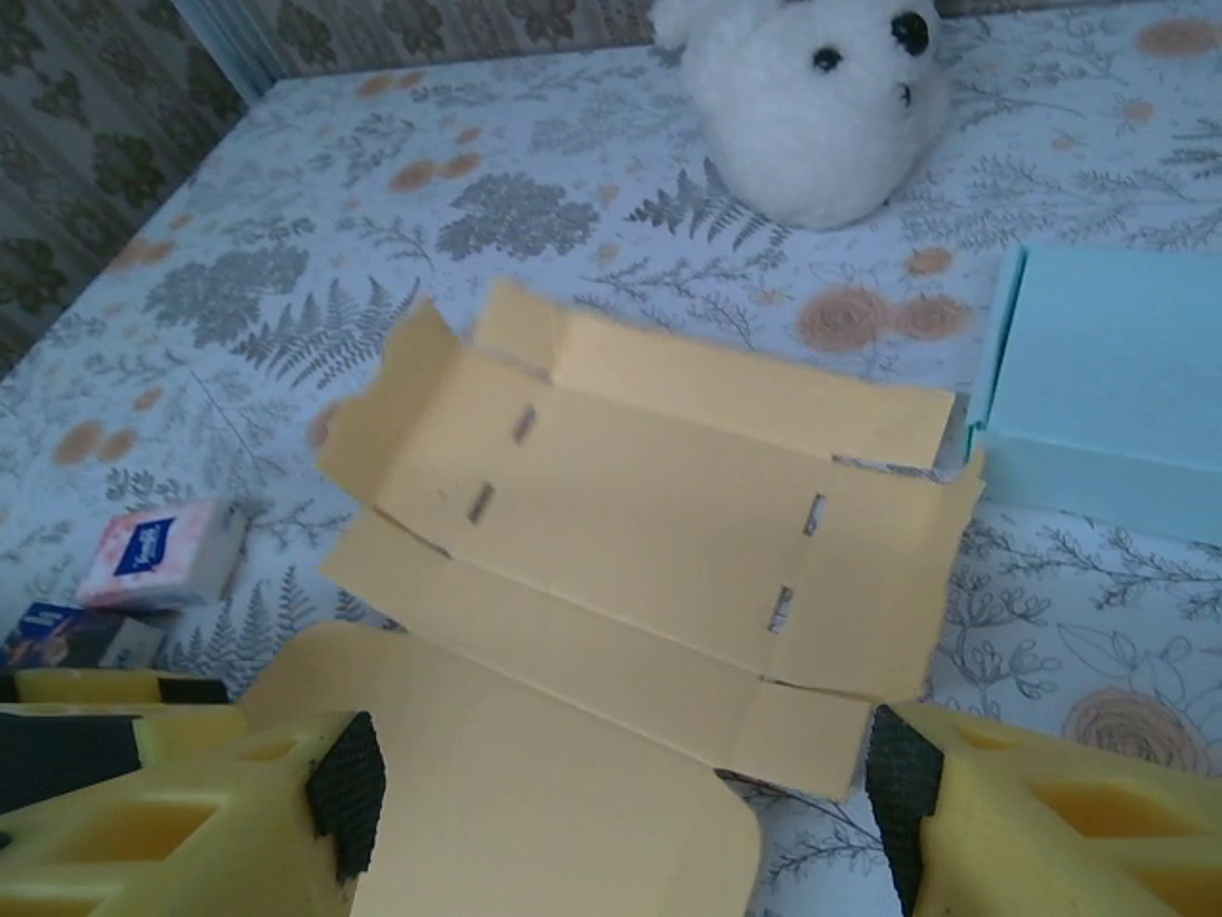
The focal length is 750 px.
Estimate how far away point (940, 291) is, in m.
0.368
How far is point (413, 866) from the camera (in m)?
0.273
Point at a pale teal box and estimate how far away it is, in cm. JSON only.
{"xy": [1096, 392], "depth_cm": 26.8}
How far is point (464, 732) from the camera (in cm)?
29.9
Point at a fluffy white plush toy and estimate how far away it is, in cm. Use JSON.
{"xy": [821, 96], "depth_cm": 35.1}
